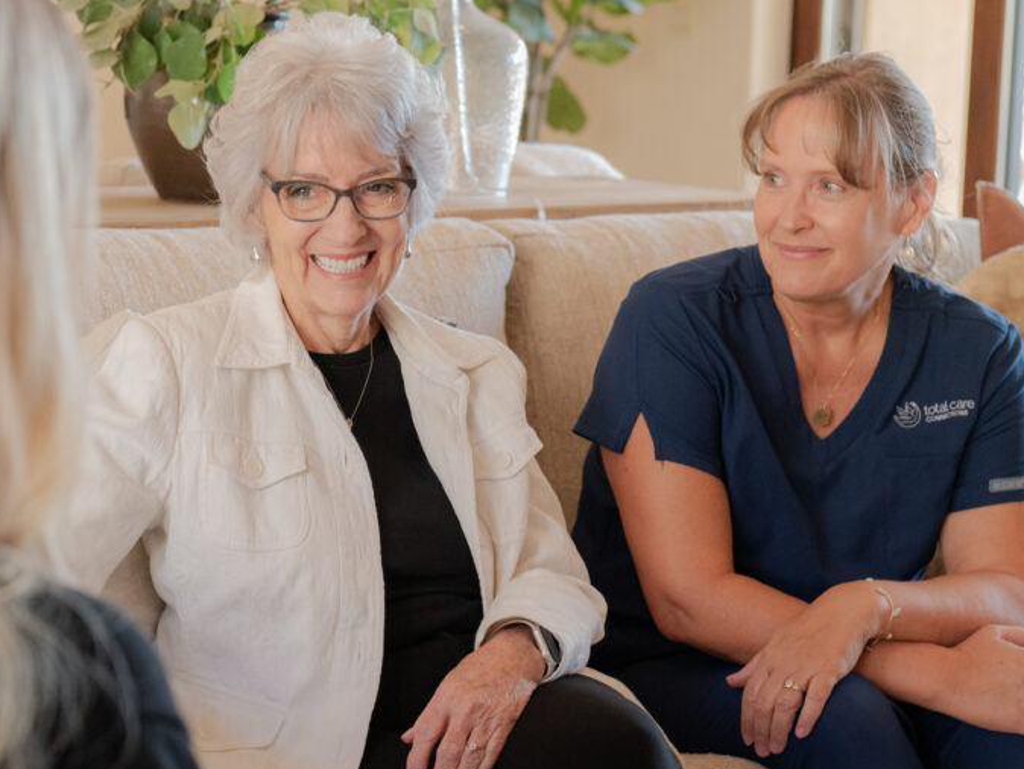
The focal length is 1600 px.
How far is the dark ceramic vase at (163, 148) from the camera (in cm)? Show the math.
Edges: (149, 78), (211, 204)
Actual span ≈ 20.2 cm
Span in pixels = √((211 - 149)² + (204 - 78)²) = 140 px
Depth = focal length × actual span / span in pixels = 1600 × 20.2 / 140 = 230.9 cm
